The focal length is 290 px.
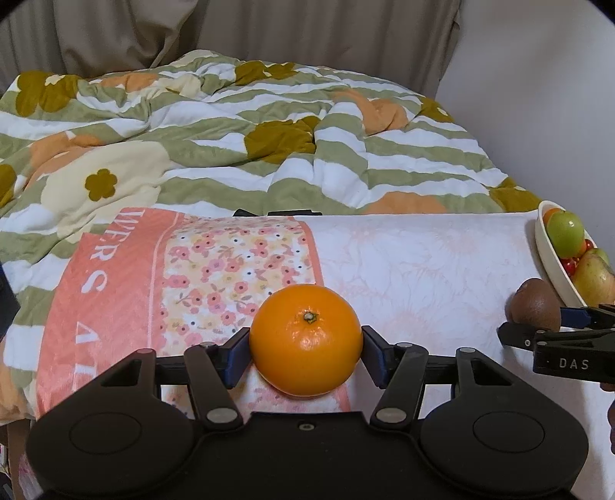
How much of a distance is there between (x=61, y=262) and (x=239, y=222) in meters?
0.386

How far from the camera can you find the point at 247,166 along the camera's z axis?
53.3 cm

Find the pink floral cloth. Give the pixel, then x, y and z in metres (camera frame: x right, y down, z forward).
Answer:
(404, 269), at (0.076, 0.001, 0.217)

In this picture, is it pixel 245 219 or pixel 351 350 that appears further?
pixel 245 219

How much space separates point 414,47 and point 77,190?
143.1 centimetres

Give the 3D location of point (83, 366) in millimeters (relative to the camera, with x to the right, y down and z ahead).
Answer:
(-133, 58, 125)

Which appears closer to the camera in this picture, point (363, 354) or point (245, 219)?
point (363, 354)

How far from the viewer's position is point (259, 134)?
0.563 m

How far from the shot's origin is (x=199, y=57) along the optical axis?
776mm

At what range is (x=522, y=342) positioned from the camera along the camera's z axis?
6.64 inches

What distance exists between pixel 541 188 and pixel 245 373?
1.051 m

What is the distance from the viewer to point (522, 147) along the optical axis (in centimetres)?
74.1

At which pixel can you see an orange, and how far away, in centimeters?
(305, 340), 12.1 centimeters

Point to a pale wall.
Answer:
(538, 96)

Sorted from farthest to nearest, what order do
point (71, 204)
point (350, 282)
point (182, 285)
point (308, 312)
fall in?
point (71, 204)
point (350, 282)
point (182, 285)
point (308, 312)

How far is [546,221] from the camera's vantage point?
0.267 m

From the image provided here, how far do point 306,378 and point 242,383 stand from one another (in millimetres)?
50

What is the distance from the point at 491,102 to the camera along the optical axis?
810 millimetres

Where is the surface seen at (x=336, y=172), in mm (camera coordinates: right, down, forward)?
(53, -171, 490)

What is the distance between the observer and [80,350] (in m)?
0.129
